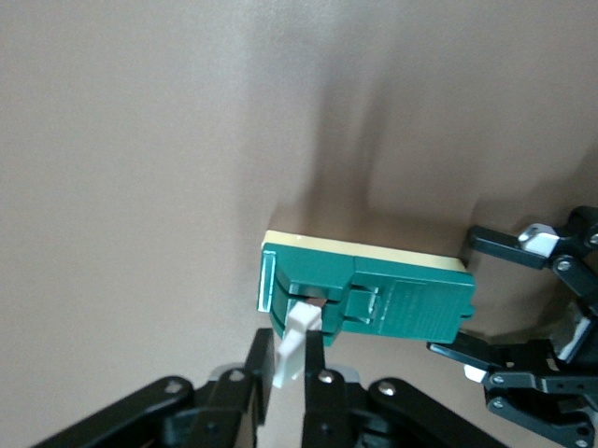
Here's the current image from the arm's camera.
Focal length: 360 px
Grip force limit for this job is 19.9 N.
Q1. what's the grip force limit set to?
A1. 19.9 N

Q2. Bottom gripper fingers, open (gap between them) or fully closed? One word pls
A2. Open

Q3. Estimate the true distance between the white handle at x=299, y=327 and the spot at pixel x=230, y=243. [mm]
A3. Just about 84 millimetres.

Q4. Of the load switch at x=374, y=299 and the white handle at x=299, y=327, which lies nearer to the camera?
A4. The white handle sits closer.

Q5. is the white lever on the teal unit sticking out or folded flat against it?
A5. The white lever is sticking out from the teal unit.

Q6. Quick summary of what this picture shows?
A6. A teal unit with a cream base and a white lever sits against a plain greyish-beige surface, with black gripper parts coming in from the bottom and the right.

